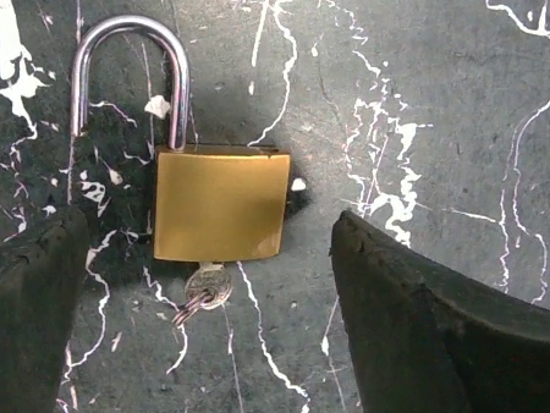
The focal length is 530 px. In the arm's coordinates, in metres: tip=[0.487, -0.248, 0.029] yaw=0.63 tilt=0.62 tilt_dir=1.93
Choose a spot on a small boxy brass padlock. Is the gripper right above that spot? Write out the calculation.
Small boxy brass padlock: pixel (223, 182)
Going straight down, the gripper lands at: (207, 219)
Gap right in the image ≈ 0.003 m
Gap up in the image ≈ 0.013 m
Image right, in the arm's axes = (cos(yaw), sin(yaw)) = (cos(0.63), sin(0.63)) = (0.808, 0.589)
Image up, in the arm's axes = (-sin(yaw), cos(yaw)) = (-0.589, 0.808)
Move = gap right × image right + gap up × image up = 0.003 × (0.808, 0.589) + 0.013 × (-0.589, 0.808) = (-0.005, 0.012) m
Goal = tip + move = (0.487, -0.248) + (-0.005, 0.012) = (0.482, -0.236) m
Length of the move = √((-0.005)² + 0.012²) = 0.013 m
Lined up (within 0.02 m)? 0.013 < 0.02, so yes
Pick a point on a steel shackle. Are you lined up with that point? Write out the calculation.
Steel shackle: pixel (122, 23)
Going straight down, the gripper lands at: (207, 219)
Gap right in the image ≈ -0.021 m
Gap up in the image ≈ 0.054 m
Image right, in the arm's axes = (cos(yaw), sin(yaw)) = (cos(0.63), sin(0.63)) = (0.808, 0.589)
Image up, in the arm's axes = (-sin(yaw), cos(yaw)) = (-0.589, 0.808)
Move = gap right × image right + gap up × image up = -0.021 × (0.808, 0.589) + 0.054 × (-0.589, 0.808) = (-0.049, 0.031) m
Goal = tip + move = (0.487, -0.248) + (-0.049, 0.031) = (0.438, -0.217) m
Length of the move = √((-0.049)² + 0.031²) = 0.058 m
Lined up (within 0.02 m)? 0.058 ≥ 0.02, so no
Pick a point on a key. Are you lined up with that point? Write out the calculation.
Key: pixel (208, 285)
Going straight down, the gripper lands at: (207, 219)
Gap right in the image ≈ 0.001 m
Gap up in the image ≈ -0.026 m
Image right, in the arm's axes = (cos(yaw), sin(yaw)) = (cos(0.63), sin(0.63)) = (0.808, 0.589)
Image up, in the arm's axes = (-sin(yaw), cos(yaw)) = (-0.589, 0.808)
Move = gap right × image right + gap up × image up = 0.001 × (0.808, 0.589) + (-0.026) × (-0.589, 0.808) = (0.016, -0.020) m
Goal = tip + move = (0.487, -0.248) + (0.016, -0.020) = (0.503, -0.268) m
Length of the move = √(0.016² + (-0.020)²) = 0.026 m
Lined up (within 0.02 m)? 0.026 ≥ 0.02, so no
